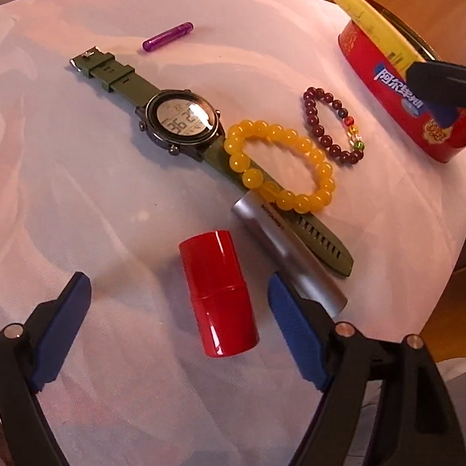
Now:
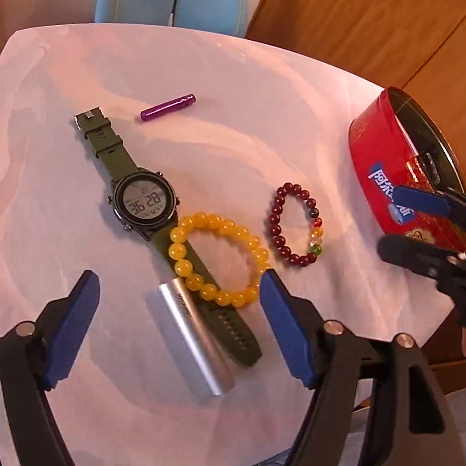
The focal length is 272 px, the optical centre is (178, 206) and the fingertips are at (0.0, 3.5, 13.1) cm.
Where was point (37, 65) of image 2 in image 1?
[10, 33]
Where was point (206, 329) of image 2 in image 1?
[299, 242]
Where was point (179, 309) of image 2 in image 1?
[267, 223]
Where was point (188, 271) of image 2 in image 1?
[259, 179]
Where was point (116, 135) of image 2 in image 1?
[124, 66]
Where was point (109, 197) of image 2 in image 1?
[140, 123]
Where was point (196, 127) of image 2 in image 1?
[204, 50]
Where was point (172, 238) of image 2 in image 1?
[227, 150]
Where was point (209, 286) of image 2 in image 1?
[286, 192]
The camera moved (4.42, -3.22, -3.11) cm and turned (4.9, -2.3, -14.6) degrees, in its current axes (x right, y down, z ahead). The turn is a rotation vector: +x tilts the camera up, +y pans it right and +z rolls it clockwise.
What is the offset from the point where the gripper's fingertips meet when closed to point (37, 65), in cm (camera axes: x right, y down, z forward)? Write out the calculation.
In image 1: (10, 33)
Lens distortion: noticeable, but triangulation still works here
Without the rotation = (10, 33) rotated by (-4.9, 2.3, 14.6) degrees = (75, 35)
Parallax in x = 75 - 37 = 38 px
Pixels from centre = 75 - 178 = -103 px
Depth = (focal length * move right - pixels from centre * move ahead) / parallax = (272 * 4.42 - (-103) * (-3.11)) / 38 = (1202.24 - 320.33) / 38 = 881.91 / 38 = 23.2 cm
Right of the camera: about -14.9 cm
Down from the camera: about -15.0 cm
From the fingertips = (right, down, depth) - fingertips = (-14.9, -15.0, 23.2) - (0.0, 3.5, 13.1) = (-14.9, -18.5, 10.1) cm
If I closed now, would that point be between the fingertips? no
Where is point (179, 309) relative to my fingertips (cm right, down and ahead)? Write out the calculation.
In image 1: (267, 223)
Lens distortion: small
Without the rotation = (267, 223) rotated by (-4.9, 2.3, 14.6) degrees = (270, 271)
Parallax in x = 270 - 179 = 91 px
Pixels from centre = 270 - 178 = 92 px
Depth = (focal length * move right - pixels from centre * move ahead) / parallax = (272 * 4.42 - 92 * (-3.11)) / 91 = (1202.24 - (-286.12)) / 91 = 1488.36 / 91 = 16.4 cm
Right of the camera: about 0.1 cm
Down from the camera: about 6.5 cm
From the fingertips = (right, down, depth) - fingertips = (0.1, 6.5, 16.4) - (0.0, 3.5, 13.1) = (0.1, 3.0, 3.3) cm
If I closed now, would that point be between the fingertips? no
